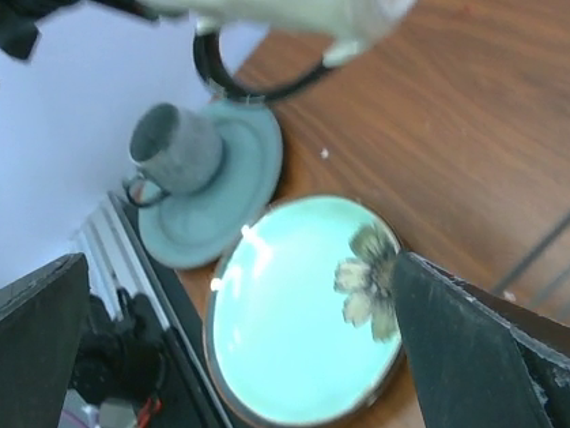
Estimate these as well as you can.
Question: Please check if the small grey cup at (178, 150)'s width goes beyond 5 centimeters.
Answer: yep

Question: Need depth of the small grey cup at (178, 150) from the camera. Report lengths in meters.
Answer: 0.589 meters

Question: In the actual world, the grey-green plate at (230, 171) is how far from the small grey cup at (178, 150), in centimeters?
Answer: 7.2 centimeters

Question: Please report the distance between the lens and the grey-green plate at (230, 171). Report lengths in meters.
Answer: 0.630 meters

